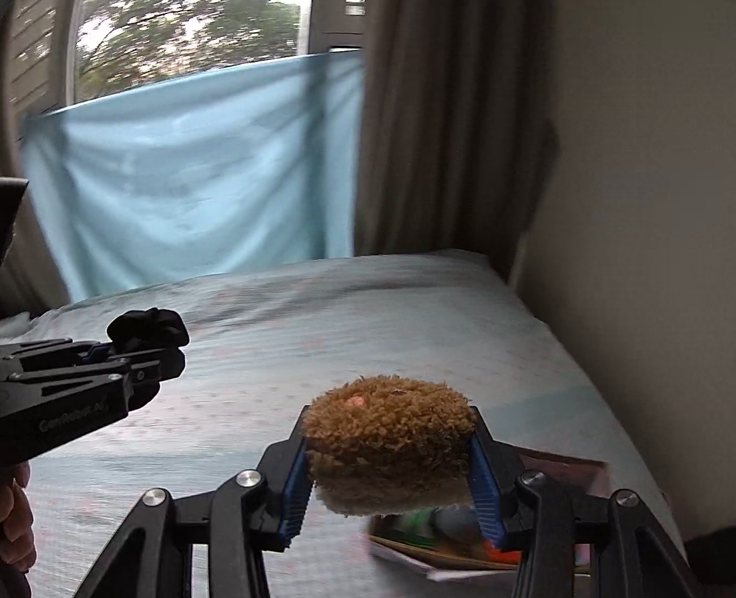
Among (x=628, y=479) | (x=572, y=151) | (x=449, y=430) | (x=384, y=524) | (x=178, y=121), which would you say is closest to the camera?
(x=449, y=430)

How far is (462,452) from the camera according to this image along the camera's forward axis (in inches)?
3.73

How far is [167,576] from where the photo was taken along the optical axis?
39 mm

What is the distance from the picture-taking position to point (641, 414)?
1.675ft

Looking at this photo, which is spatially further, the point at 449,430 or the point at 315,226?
the point at 315,226

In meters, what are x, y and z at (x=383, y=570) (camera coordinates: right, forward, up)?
(0.014, 0.307, -0.330)

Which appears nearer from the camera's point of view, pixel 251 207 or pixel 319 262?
pixel 319 262

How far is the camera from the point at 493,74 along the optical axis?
0.717 m

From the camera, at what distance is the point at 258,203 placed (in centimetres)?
98.2

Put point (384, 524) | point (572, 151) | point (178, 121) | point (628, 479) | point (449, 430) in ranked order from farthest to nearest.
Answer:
point (178, 121) > point (572, 151) > point (628, 479) > point (384, 524) > point (449, 430)

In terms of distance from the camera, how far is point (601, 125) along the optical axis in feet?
1.861

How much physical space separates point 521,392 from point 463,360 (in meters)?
0.130

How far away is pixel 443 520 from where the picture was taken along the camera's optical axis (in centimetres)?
32.2

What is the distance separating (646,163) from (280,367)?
0.865m

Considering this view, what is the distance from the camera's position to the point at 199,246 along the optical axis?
3.276ft

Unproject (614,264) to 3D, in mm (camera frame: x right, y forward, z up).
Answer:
(559, 606, 95)

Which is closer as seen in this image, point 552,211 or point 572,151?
point 572,151

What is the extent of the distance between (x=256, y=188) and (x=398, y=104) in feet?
1.633

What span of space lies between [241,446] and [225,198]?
77.1 centimetres

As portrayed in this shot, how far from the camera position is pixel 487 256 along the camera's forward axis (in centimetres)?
101.0

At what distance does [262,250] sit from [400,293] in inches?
21.04

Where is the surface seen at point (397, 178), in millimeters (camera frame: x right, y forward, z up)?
(73, 822, 314)

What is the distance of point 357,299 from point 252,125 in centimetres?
61.5
